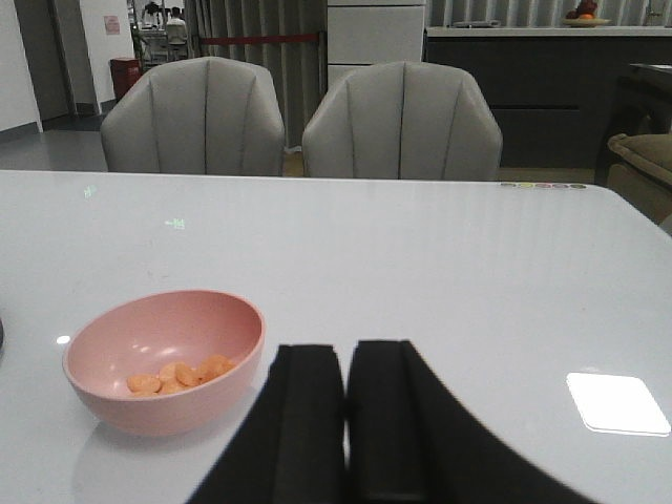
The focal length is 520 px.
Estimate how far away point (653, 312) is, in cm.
51.2
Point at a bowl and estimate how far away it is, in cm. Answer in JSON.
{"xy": [152, 331], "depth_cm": 40.8}
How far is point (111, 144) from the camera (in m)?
1.342
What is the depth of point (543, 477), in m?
0.071
